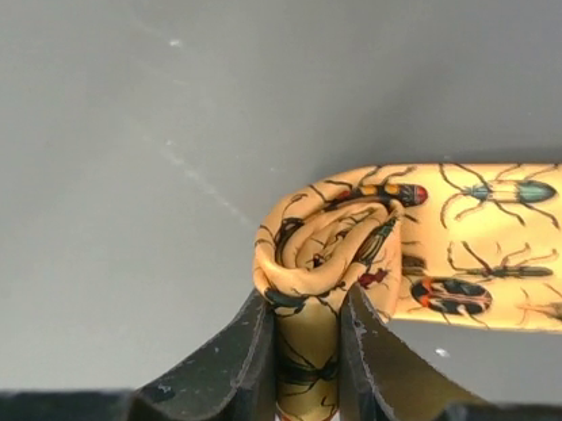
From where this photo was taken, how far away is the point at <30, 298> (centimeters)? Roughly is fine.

20 cm

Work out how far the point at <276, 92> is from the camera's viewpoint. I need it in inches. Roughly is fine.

6 in

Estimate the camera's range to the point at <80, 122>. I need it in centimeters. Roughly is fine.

17 cm

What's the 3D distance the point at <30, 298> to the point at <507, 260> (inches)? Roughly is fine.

6 in

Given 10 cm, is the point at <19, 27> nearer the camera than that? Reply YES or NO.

NO

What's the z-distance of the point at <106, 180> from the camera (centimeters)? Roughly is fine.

18 cm

